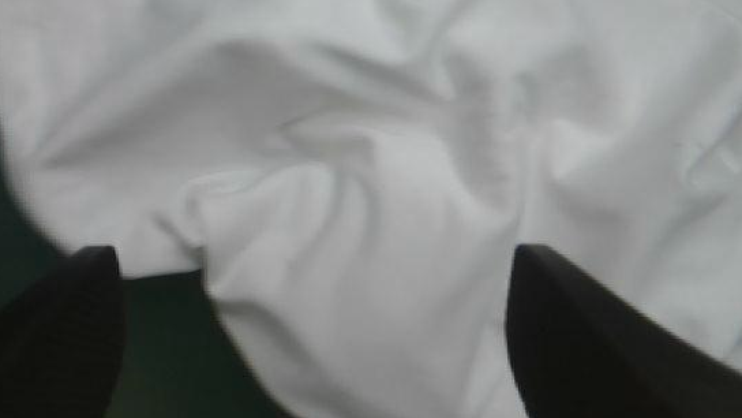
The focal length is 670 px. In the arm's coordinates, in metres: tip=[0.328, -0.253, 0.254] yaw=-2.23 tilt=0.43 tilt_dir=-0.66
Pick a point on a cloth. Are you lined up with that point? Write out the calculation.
Cloth: at (326, 94)
Where the gripper would land: (319, 216)
Offset right in the picture ≈ 0.005 m
Offset up in the picture ≈ 0.049 m
Picture right, in the arm's axes = (cos(yaw), sin(yaw)) = (cos(-2.23), sin(-2.23)) = (-0.612, -0.790)
Picture up, in the arm's axes = (-sin(yaw), cos(yaw)) = (0.790, -0.612)
Move = offset right × picture right + offset up × picture up = 0.005 × (-0.612, -0.790) + 0.049 × (0.790, -0.612) = (0.036, -0.034) m
Target = tip + move = (0.328, -0.253) + (0.036, -0.034) = (0.364, -0.287) m
Length of the move = √(0.036² + (-0.034)²) = 0.050 m
Lined up (within 0.02 m)? 0.050 ≥ 0.02, so no
